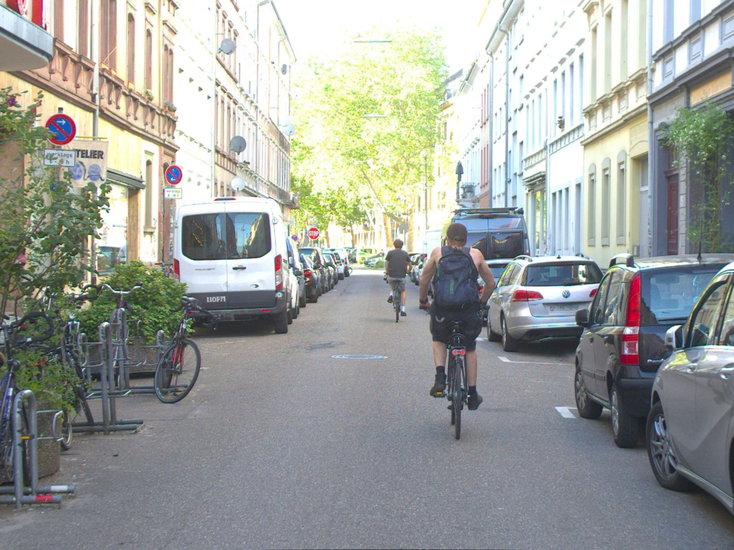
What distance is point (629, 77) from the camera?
3867 centimetres

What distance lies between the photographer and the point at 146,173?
39.1 meters

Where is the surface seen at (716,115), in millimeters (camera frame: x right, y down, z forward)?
(5857, -2651, 26278)

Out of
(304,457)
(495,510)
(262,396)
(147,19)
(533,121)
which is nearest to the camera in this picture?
(495,510)

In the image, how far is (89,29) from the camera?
3176cm

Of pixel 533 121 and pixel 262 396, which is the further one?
pixel 533 121

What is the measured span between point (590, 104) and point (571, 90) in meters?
4.60

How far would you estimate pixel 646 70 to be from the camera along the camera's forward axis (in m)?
35.8

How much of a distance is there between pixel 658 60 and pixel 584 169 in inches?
487

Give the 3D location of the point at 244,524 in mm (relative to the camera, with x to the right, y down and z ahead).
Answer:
(-680, 1378, 8749)

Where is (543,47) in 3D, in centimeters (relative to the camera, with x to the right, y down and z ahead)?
(683, -875, 6070)

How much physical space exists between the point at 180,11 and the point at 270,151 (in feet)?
111

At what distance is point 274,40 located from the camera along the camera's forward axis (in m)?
79.1

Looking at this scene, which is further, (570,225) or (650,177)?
(570,225)

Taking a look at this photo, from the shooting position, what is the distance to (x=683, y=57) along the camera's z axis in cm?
3128

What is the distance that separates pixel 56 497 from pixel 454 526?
258 centimetres

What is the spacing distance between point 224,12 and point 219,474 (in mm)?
47325

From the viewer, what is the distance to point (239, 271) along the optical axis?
28138 millimetres

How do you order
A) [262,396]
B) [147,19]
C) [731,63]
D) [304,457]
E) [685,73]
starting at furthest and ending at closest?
[147,19] > [685,73] > [731,63] > [262,396] > [304,457]

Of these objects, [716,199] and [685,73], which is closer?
[716,199]

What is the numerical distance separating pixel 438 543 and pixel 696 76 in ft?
71.2

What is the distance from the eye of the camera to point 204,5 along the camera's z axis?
50541 mm

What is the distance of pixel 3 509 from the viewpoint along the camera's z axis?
9000mm
